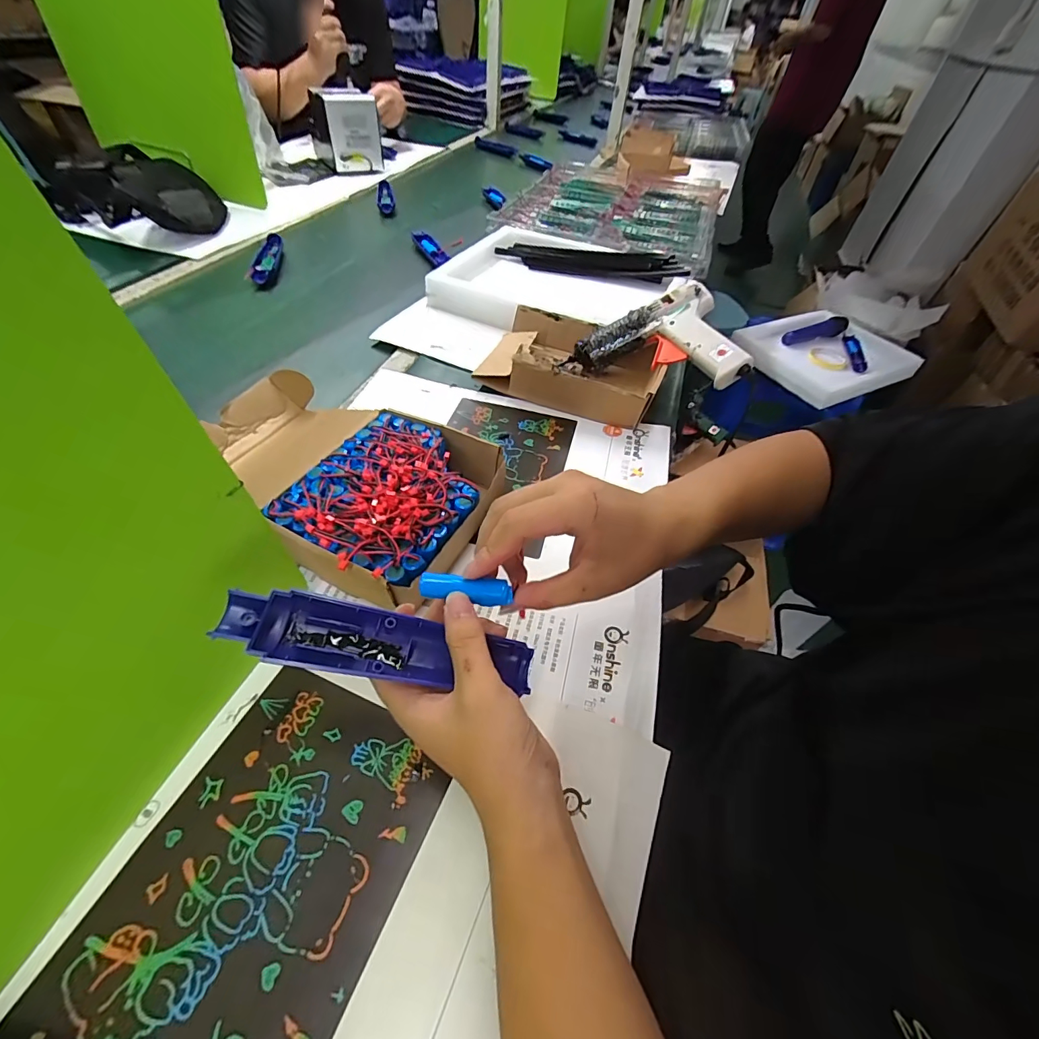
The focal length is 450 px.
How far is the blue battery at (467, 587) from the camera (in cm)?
26.3
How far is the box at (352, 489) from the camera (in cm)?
42.1
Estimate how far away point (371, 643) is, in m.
0.246
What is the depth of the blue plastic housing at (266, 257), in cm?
76.2
